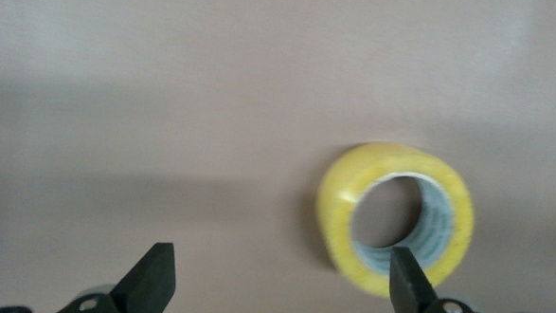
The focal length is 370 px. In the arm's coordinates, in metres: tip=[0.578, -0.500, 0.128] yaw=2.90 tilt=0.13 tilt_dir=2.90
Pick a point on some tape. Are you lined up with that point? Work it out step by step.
Tape: at (439, 241)
Going straight down, the gripper lands at: (271, 191)
Error right in the picture ≈ 0.126 m
Error up in the picture ≈ -0.039 m
Picture right, in the arm's axes = (cos(yaw), sin(yaw)) = (cos(2.90), sin(2.90)) = (-0.971, 0.239)
Picture up, in the arm's axes = (-sin(yaw), cos(yaw)) = (-0.239, -0.971)
Move = error right * picture right + error up * picture up = 0.126 * (-0.971, 0.239) + (-0.039) * (-0.239, -0.971) = (-0.113, 0.068) m
Target = tip + move = (0.578, -0.500) + (-0.113, 0.068) = (0.465, -0.432) m
Length of the move = sqrt((-0.113)^2 + 0.068^2) = 0.132 m
Lined up (within 0.02 m)? 0.132 >= 0.02, so no
